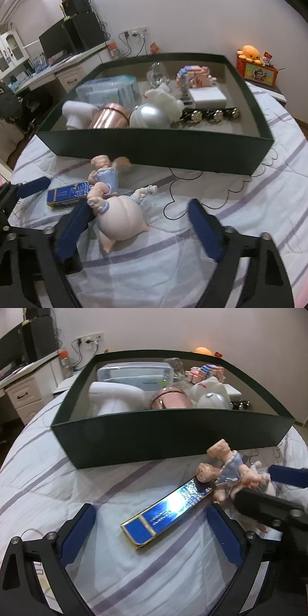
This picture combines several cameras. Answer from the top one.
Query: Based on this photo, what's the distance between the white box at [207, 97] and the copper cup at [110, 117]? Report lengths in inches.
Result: ~5.1 inches
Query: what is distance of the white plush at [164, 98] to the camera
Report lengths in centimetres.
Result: ~15.6 centimetres
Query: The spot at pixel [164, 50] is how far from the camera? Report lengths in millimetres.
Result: ~1050 millimetres
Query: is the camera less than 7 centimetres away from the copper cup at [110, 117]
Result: No
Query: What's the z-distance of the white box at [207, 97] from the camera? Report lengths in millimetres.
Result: ~181 millimetres
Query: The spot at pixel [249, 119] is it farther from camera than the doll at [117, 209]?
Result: Yes
